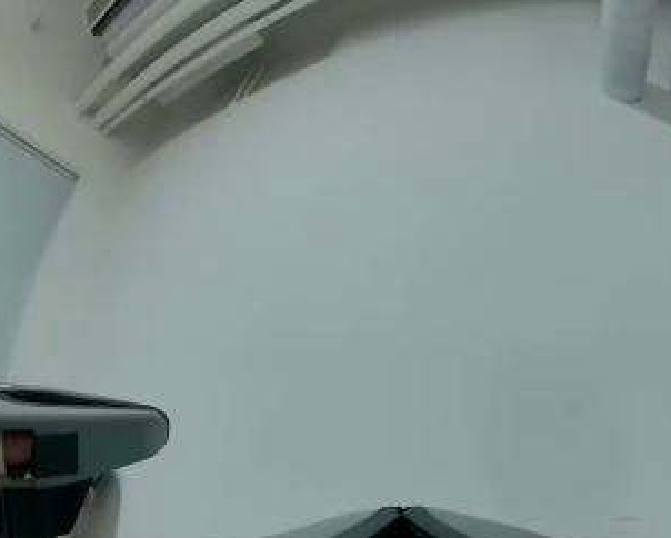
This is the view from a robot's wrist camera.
Prompt: Tell me if the point at (421, 323) is farther away than the point at (185, 123).
(A) No (B) Yes
Response: A

Prompt: Given the point at (485, 170) and the point at (352, 436), return the one farther from the camera.
(A) the point at (352, 436) (B) the point at (485, 170)
Response: B

Prompt: is the point at (447, 212) further away than 50 cm from cam
(A) Yes (B) No
Response: A

Prompt: Of the point at (363, 81) and the point at (254, 283), which sits deeper in the scene?
(A) the point at (254, 283) (B) the point at (363, 81)
Response: B

Prompt: How far is the point at (363, 81) from the point at (185, 123)?
(A) 77.1 cm (B) 217.5 cm (C) 365.3 cm (D) 129.5 cm
Response: D

Prompt: How far is the point at (352, 436) located from the point at (421, 323)?
(A) 26.4 cm (B) 38.0 cm
Response: A

